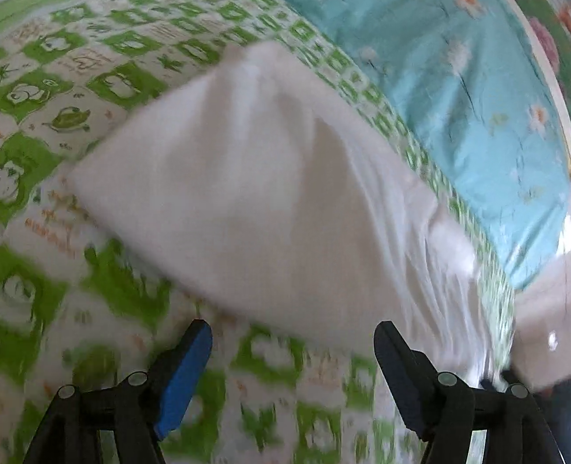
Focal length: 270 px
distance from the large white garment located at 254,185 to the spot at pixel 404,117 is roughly 444 millimeters
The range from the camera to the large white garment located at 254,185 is 153 millimeters.
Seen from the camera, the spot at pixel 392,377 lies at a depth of 84 millimeters.
